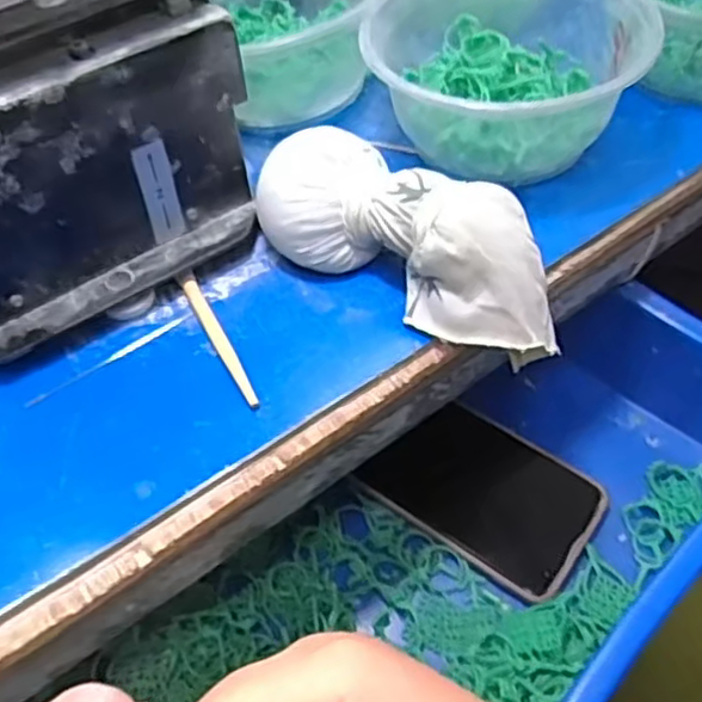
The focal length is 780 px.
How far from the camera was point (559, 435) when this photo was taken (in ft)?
1.496

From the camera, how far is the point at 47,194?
306 millimetres

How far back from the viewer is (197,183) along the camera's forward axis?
0.350 meters

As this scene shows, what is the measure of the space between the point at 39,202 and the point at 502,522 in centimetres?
39.3

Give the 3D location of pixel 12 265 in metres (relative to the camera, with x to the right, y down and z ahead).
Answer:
(-0.139, -0.035, 0.317)

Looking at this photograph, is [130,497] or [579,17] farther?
[579,17]

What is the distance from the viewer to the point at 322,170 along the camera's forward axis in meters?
0.343

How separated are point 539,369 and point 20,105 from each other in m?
0.326

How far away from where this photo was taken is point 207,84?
1.028 feet

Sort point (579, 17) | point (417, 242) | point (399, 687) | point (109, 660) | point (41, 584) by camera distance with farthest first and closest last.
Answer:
point (579, 17) > point (109, 660) > point (417, 242) > point (41, 584) > point (399, 687)

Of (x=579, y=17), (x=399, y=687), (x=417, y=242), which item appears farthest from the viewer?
(x=579, y=17)

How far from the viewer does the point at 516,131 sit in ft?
1.203

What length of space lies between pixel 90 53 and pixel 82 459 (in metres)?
0.154

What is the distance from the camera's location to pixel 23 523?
0.287 m

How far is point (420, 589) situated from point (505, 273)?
0.180m

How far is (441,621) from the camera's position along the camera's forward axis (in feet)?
1.288

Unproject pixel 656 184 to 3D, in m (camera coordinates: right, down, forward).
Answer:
(0.148, -0.081, 0.382)

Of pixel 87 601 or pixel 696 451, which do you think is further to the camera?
pixel 696 451

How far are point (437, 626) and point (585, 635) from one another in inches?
2.79

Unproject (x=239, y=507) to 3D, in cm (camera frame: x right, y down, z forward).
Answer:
(-4.2, 6.0, 29.7)

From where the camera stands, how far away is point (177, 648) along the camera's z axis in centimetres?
37.3

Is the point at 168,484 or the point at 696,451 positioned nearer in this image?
the point at 168,484

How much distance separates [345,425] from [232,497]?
0.053 metres
